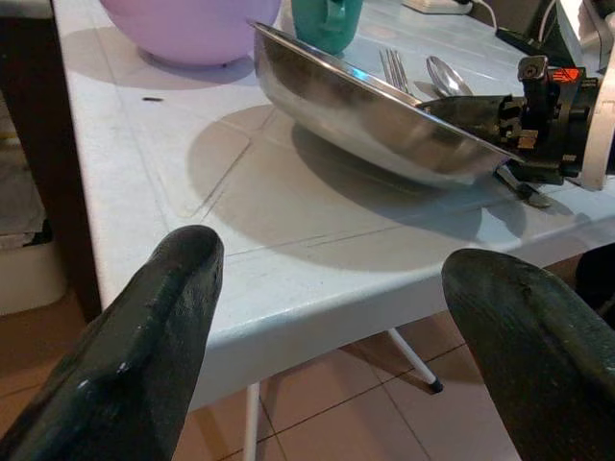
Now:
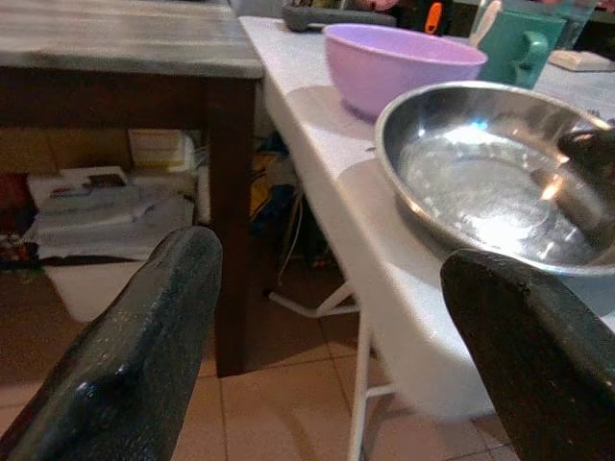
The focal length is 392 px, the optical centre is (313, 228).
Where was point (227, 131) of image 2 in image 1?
[24, 87]
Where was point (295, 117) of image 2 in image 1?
[65, 63]
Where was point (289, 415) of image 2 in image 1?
hidden
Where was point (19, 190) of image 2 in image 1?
out of view
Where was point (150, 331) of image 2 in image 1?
on the gripper
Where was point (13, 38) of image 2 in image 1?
out of view
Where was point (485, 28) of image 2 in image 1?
out of view
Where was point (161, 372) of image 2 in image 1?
on the gripper
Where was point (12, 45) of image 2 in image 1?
out of view
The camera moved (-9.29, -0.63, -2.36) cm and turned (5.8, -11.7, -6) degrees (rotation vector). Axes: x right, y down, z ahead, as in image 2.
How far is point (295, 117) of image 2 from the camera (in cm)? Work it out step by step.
Same point in image 1: (65, 63)
Lens distortion: small
Without the rotation = (65, 63) rotated by (-5.8, 11.7, 6) degrees = (186, 103)
Parallax in x = 186 - 295 = -109 px
Pixels from centre = 186 - 313 = -127 px
Depth = (focal length * move right - pixels from centre * move ahead) / parallax = (392 * (-9.29) - (-127) * (-2.36)) / (-109) = (-3641.68 - 299.72) / (-109) = -3941.4 / (-109) = 36.2 cm
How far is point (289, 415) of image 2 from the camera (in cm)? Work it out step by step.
Same point in image 1: hidden, so can't triangulate
Depth by eye: about 86.0 cm
